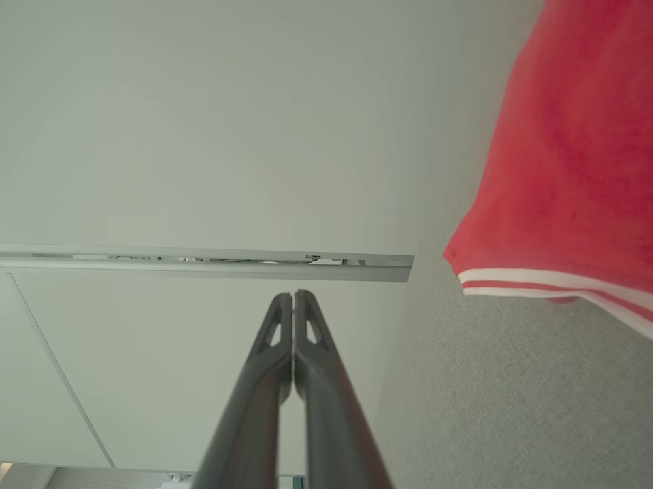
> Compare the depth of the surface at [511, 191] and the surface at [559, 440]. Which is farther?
The surface at [559, 440]
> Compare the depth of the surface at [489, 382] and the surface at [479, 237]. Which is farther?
The surface at [489, 382]
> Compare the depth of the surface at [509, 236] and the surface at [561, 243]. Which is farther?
The surface at [509, 236]
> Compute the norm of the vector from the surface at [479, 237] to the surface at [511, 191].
Roughly 2.8 cm
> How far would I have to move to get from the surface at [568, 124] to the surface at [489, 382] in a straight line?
Roughly 20.8 cm
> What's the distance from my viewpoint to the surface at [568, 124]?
Roughly 13.6 cm
